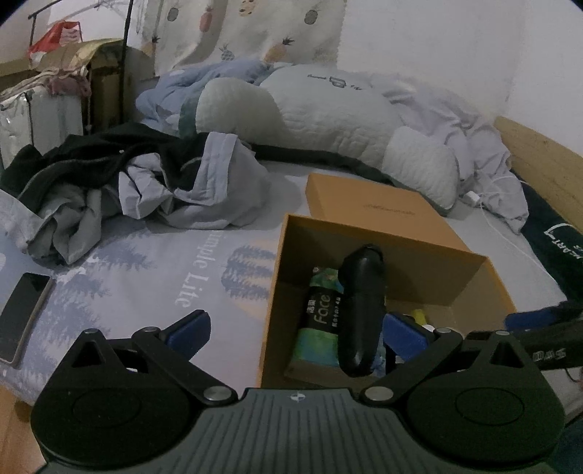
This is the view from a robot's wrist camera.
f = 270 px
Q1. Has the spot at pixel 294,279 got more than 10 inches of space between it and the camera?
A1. yes

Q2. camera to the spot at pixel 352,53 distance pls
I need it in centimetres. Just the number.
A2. 112.3

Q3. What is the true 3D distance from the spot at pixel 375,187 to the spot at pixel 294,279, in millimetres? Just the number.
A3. 362

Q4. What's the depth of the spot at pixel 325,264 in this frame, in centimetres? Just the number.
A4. 34.3

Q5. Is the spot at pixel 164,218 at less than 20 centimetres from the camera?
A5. no

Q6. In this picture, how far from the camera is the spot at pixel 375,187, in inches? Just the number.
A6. 24.0

